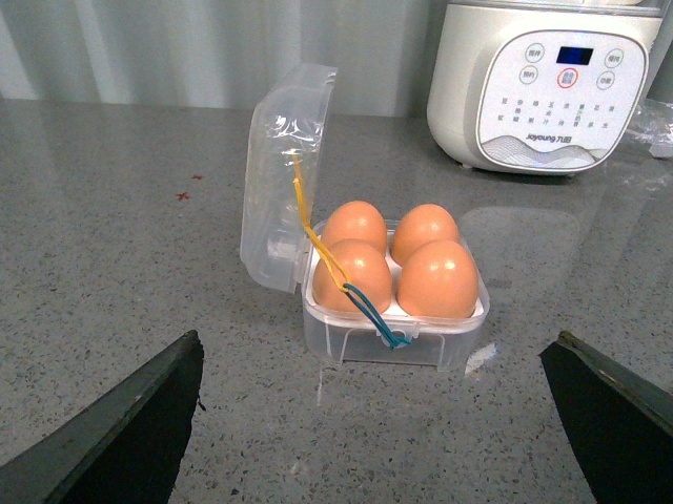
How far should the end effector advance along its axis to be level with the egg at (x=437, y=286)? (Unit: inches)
3.8
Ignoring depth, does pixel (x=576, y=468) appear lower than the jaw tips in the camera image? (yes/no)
Yes.
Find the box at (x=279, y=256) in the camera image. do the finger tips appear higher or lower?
Lower.
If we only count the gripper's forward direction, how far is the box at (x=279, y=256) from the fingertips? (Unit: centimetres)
9.6
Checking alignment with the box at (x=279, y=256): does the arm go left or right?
left
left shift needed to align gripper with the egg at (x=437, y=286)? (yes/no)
No.
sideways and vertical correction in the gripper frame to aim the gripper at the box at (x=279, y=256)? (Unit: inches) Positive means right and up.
-1.4, -1.2
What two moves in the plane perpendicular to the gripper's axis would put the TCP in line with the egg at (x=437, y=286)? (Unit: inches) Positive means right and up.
1.7, -1.9
